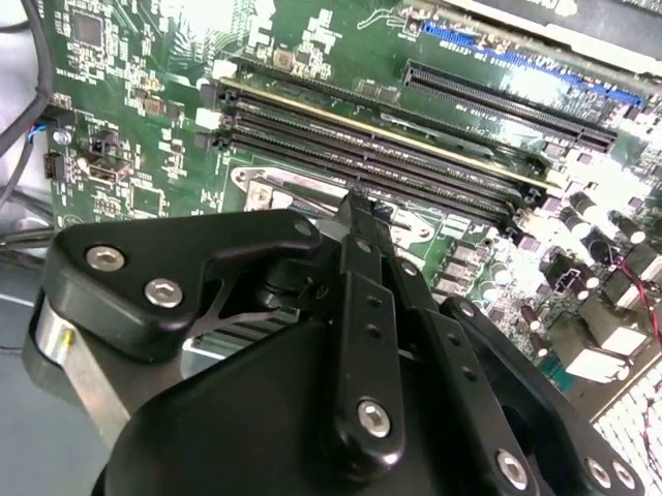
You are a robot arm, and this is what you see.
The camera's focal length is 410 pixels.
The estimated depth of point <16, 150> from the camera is 8.6 inches.
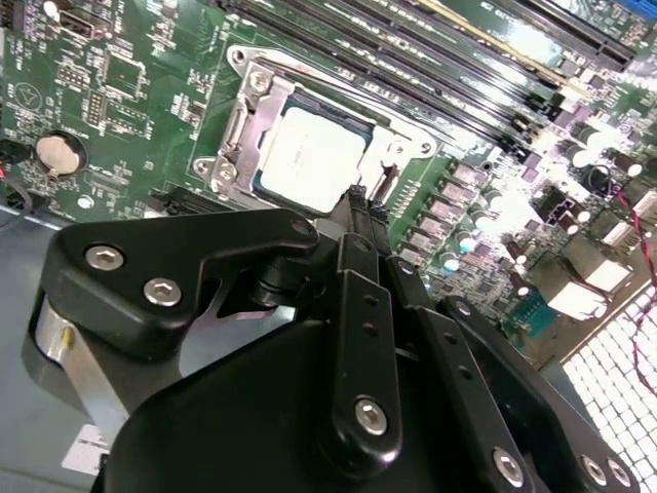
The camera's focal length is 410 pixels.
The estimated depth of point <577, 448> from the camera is 3.1 inches.
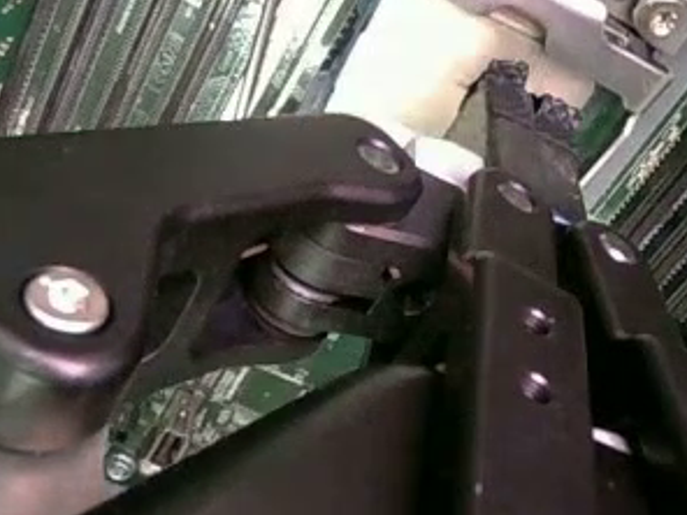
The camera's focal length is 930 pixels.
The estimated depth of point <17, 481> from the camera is 2.8 inches.
